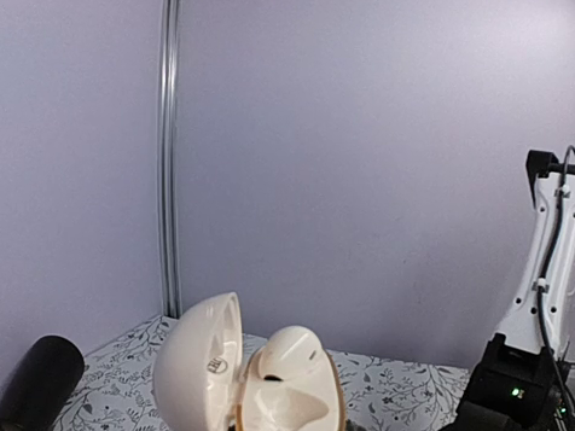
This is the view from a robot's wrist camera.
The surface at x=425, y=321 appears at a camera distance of 774 mm.
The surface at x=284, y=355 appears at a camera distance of 92 mm.
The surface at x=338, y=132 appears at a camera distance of 785 mm.
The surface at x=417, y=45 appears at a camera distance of 705 mm.
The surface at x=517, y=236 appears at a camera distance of 690 mm.
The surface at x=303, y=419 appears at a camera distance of 76 mm.
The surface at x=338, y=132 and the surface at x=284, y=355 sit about 727 mm from each other.
